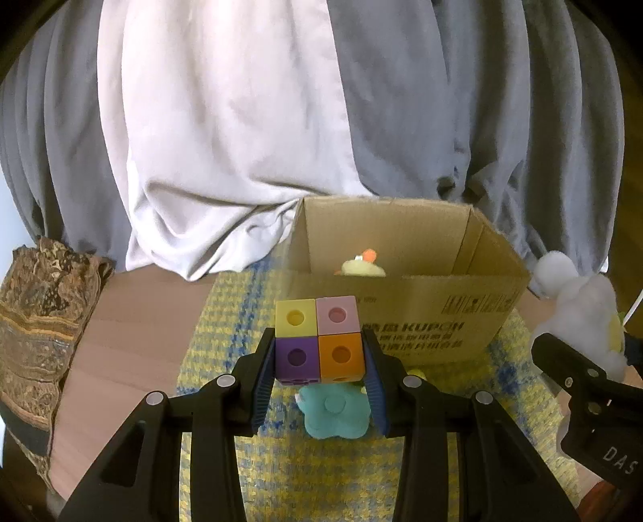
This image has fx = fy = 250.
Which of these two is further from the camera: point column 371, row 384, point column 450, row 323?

point column 450, row 323

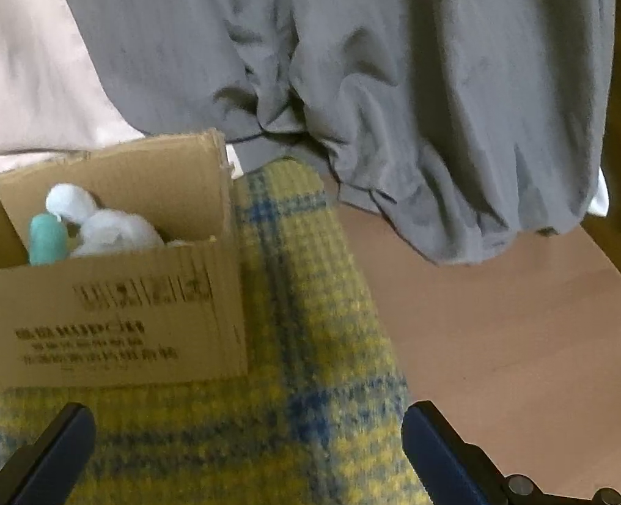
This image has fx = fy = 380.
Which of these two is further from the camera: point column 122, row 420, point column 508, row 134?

point column 508, row 134

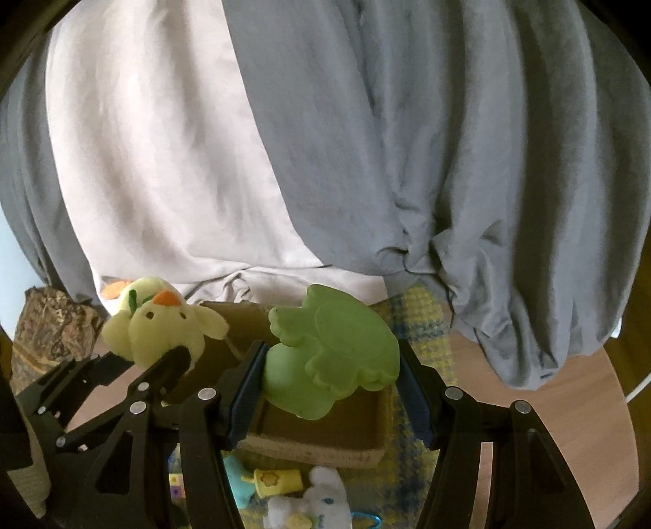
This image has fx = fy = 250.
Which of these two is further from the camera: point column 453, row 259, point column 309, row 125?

point column 453, row 259

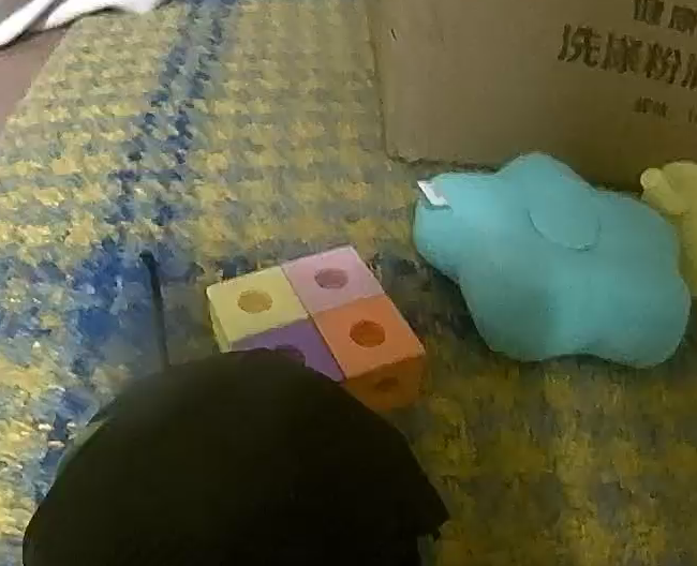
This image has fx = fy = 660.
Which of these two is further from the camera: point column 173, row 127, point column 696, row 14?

point column 173, row 127

